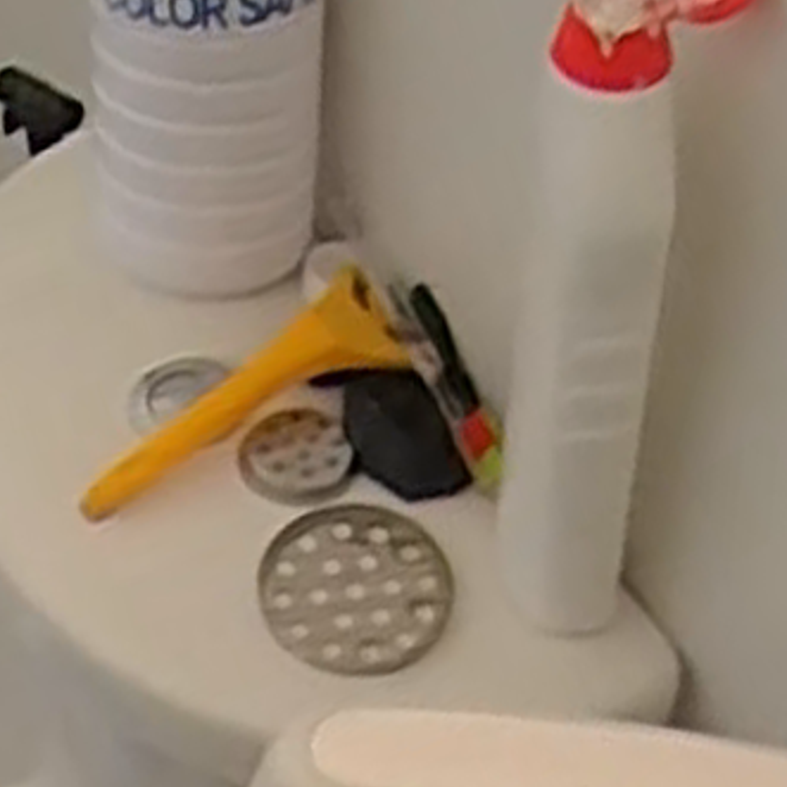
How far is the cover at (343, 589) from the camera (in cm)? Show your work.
Edges: (256, 589), (454, 589)
True size: about 7.5 cm
Size in the image = 454 - 256 = 198 px
Focal length: about 1820 px
Depth = focal length * true size / size in the image = 1820 * 7.5 / 198 = 68.9 cm
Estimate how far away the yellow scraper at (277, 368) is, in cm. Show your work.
Edges: (79, 506), (405, 343)
True size: about 14.5 cm
Size in the image = sqrt((405 - 79)^2 + (506 - 343)^2) = 364 px
Depth = focal length * true size / size in the image = 1820 * 14.5 / 364 = 72.5 cm
